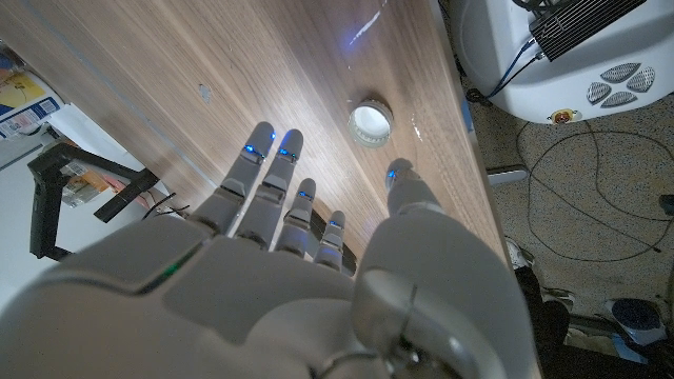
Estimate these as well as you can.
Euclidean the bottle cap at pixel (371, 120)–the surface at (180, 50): 0.231 metres
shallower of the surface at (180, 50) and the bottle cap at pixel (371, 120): The bottle cap at pixel (371, 120)
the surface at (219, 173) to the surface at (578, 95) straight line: 0.806 metres
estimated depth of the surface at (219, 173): 0.437 metres
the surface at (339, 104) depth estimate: 0.215 metres
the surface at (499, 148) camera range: 1.041 metres
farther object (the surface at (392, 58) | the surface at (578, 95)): The surface at (578, 95)
